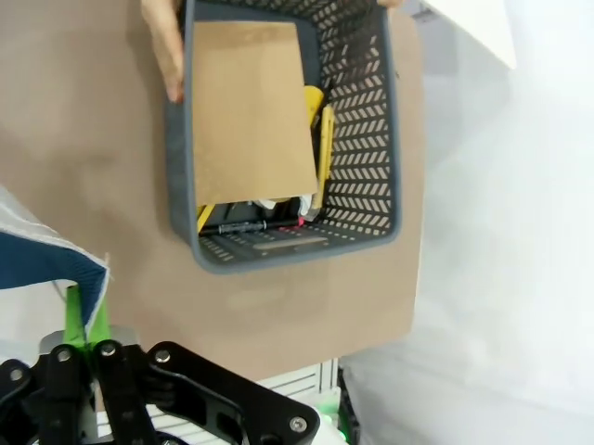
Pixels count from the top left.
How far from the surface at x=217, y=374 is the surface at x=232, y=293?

0.304 meters

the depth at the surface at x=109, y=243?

0.363 meters

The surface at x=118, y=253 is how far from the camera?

0.365 meters

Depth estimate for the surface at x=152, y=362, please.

0.092 meters

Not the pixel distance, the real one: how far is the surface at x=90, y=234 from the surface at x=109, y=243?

0.030 meters

